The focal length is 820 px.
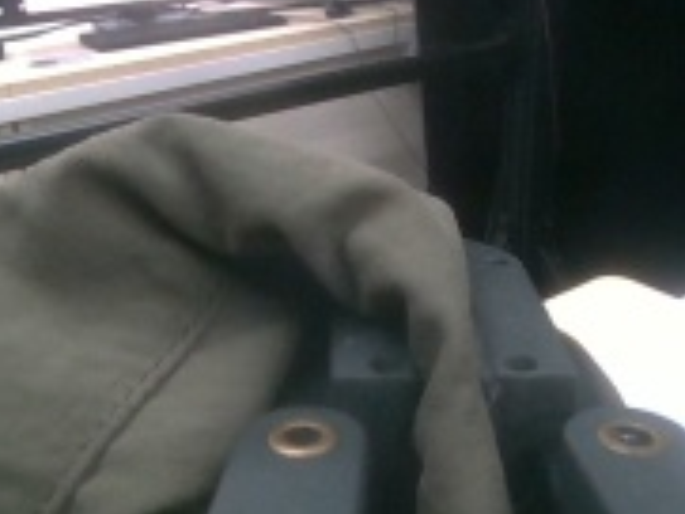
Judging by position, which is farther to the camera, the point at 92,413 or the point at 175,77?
the point at 175,77

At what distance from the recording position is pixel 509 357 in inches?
3.24

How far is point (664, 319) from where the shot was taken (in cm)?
71.7

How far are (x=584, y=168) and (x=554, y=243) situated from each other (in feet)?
0.57

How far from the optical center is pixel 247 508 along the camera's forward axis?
63 millimetres

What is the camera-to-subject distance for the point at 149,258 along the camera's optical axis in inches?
3.81

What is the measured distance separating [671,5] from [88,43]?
42.02 inches

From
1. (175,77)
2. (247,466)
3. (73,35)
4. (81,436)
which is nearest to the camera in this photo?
(247,466)

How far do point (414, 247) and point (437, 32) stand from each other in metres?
1.48

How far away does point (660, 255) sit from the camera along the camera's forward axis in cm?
150.0

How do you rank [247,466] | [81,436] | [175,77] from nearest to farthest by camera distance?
[247,466]
[81,436]
[175,77]

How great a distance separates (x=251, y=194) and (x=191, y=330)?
0.058ft

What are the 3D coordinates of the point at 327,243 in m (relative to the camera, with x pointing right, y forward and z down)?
(-0.002, 0.091, -0.001)

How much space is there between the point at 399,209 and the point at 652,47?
58.46 inches

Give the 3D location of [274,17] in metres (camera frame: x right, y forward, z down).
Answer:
(-0.149, 1.804, -0.528)

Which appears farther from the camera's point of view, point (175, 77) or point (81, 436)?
point (175, 77)

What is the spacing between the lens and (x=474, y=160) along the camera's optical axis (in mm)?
1676

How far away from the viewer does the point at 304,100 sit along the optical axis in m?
1.34

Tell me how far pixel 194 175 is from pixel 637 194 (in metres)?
1.53

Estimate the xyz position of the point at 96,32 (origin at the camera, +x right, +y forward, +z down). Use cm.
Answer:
(-50.3, 167.7, -46.1)

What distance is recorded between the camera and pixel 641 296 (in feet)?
2.58

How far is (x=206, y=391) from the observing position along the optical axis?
9.3 centimetres

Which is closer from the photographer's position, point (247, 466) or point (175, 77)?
point (247, 466)
